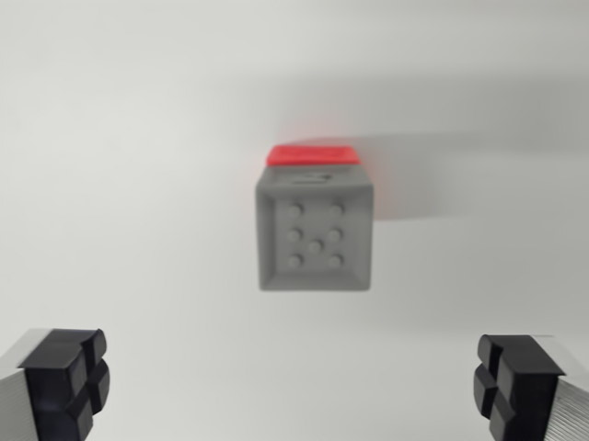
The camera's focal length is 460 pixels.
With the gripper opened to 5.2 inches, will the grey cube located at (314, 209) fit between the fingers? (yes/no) yes
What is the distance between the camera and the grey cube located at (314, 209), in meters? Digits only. 0.220
